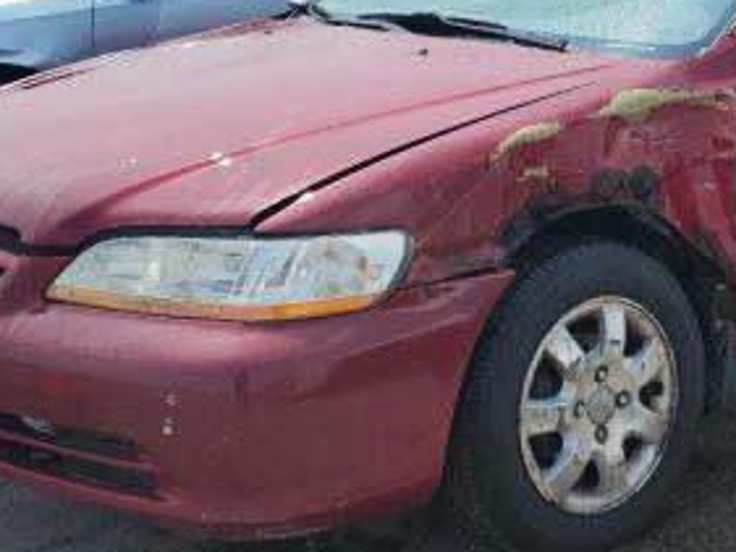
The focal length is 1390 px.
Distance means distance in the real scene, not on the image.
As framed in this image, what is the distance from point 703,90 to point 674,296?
48 centimetres

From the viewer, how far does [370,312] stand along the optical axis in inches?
102

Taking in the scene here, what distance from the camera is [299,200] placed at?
2620mm

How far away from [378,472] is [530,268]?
52 centimetres

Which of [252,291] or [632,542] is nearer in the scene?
[252,291]

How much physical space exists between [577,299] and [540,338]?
0.39 feet

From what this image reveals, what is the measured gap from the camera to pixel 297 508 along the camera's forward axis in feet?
8.58

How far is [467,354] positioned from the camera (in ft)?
8.90

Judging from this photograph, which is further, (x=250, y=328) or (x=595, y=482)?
(x=595, y=482)

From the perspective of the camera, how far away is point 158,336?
8.48 ft

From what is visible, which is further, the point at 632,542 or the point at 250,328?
the point at 632,542

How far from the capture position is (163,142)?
9.65 feet

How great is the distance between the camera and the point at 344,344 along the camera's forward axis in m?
2.56

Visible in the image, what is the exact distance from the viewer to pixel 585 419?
9.65 ft

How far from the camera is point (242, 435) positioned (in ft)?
8.30

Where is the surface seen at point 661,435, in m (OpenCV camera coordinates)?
(0.66, 0.36, 3.09)

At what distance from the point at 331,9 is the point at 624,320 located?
1583mm

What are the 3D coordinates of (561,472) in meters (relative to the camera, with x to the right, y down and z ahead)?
(0.41, 0.41, 2.93)

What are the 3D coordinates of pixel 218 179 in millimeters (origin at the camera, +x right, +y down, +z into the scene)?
(-285, -188, 2721)

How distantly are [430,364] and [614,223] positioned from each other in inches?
24.9

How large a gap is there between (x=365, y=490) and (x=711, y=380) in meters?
1.03
